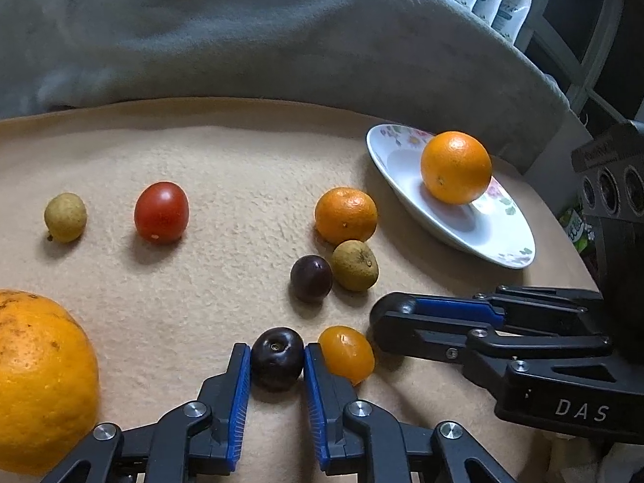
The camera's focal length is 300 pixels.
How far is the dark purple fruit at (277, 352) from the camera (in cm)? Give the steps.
True span ≈ 2.6 cm
Edge pixels: (277, 327), (277, 391)
Span in pixels = 391 − 327 = 64 px
Depth = focal length × true span ÷ span in pixels = 300 × 2.6 ÷ 64 = 12.2 cm
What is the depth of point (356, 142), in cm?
25.5
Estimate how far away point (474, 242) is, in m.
0.211
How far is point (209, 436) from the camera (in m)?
0.073
